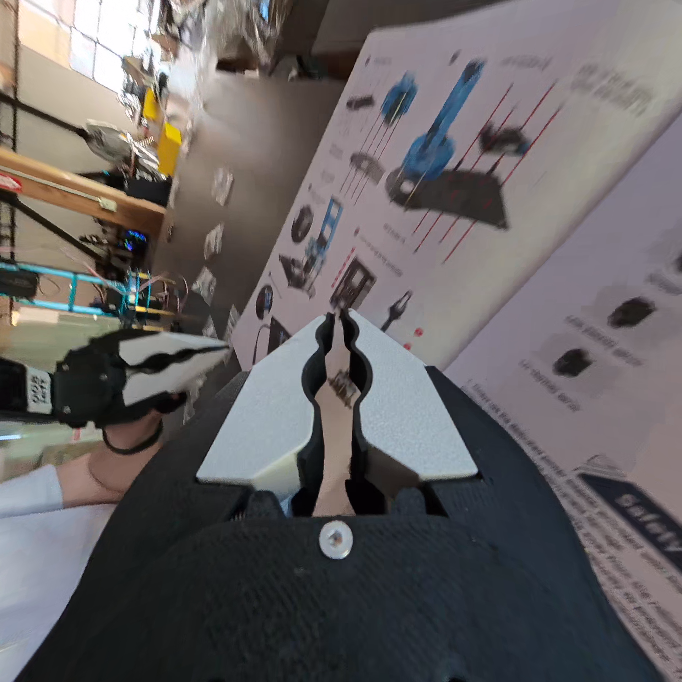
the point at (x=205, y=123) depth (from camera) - 50.4cm
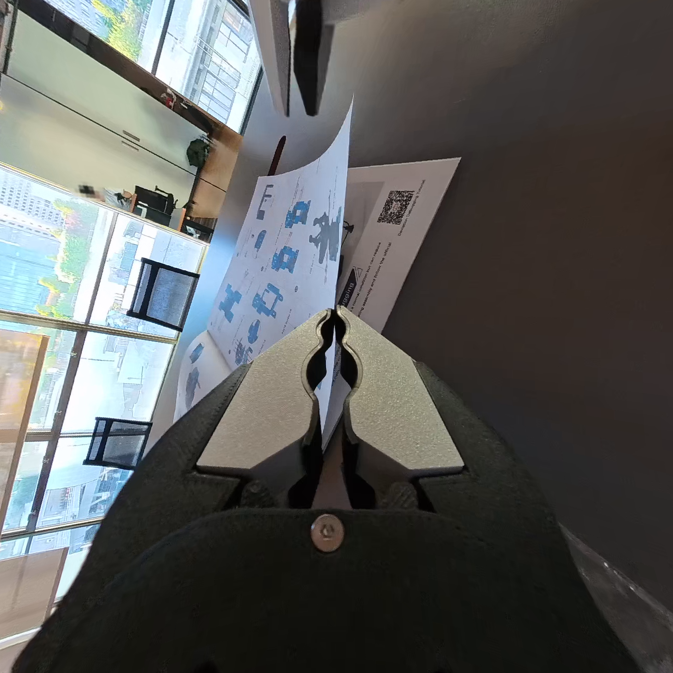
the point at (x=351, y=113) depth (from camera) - 21.9cm
